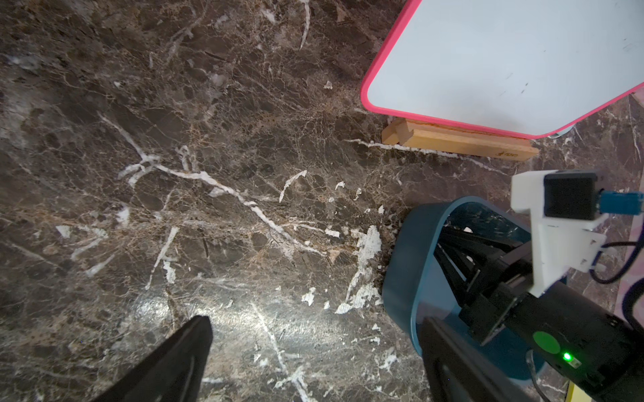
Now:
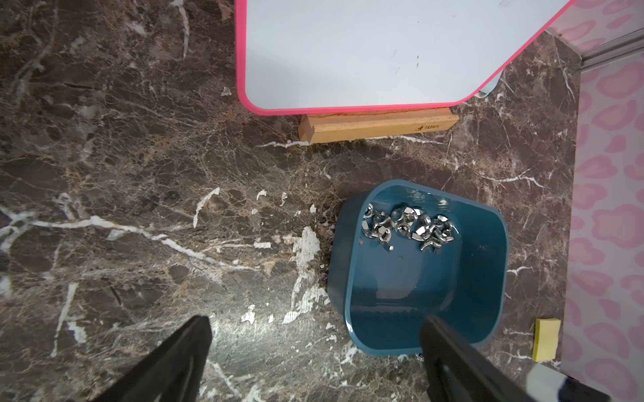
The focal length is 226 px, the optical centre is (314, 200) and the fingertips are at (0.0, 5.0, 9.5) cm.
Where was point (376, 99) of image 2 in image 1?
[472, 116]
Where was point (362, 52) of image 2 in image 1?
[483, 69]
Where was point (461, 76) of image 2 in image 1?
[557, 111]
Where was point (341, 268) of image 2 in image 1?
[400, 273]
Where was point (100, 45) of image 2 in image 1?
[238, 25]
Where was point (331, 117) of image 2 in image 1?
[425, 125]
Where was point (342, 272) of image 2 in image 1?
[402, 277]
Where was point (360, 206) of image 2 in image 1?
[440, 215]
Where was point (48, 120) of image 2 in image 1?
[186, 80]
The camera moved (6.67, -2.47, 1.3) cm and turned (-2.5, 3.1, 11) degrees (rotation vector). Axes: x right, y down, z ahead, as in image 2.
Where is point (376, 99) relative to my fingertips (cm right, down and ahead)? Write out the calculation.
In image 1: (472, 116)
Lens distortion: small
Without the rotation = (472, 116) rotated by (2.5, -3.1, -11) degrees = (438, 80)
Disparity in x = 438 - 376 = 62 px
Pixels from centre = 438 - 314 = 124 px
Depth = (focal length * move right - pixels from centre * move ahead) / disparity = (226 * 6.67 - 124 * 1.3) / 62 = (1507.42 - 161.2) / 62 = 1346.22 / 62 = 21.7 cm
Right of the camera ≈ 6.0 cm
Down from the camera ≈ -9.2 cm
From the fingertips = (right, down, depth) - fingertips = (6.0, -9.2, 21.7) - (0.0, 5.0, 9.5) = (6.0, -14.2, 12.2) cm
If I closed now, would that point be between the fingertips? no
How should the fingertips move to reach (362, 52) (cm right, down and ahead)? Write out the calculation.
In image 1: (483, 69)
Lens distortion: small
Without the rotation = (483, 69) rotated by (2.5, -3.1, -11) degrees = (441, 32)
Disparity in x = 441 - 362 = 79 px
Pixels from centre = 441 - 314 = 127 px
Depth = (focal length * move right - pixels from centre * move ahead) / disparity = (226 * 6.67 - 127 * 1.3) / 79 = (1507.42 - 165.1) / 79 = 1342.32 / 79 = 17.0 cm
Right of the camera ≈ 3.6 cm
Down from the camera ≈ -10.5 cm
From the fingertips = (right, down, depth) - fingertips = (3.6, -10.5, 17.0) - (0.0, 5.0, 9.5) = (3.6, -15.5, 7.5) cm
If I closed now, would that point be between the fingertips? no
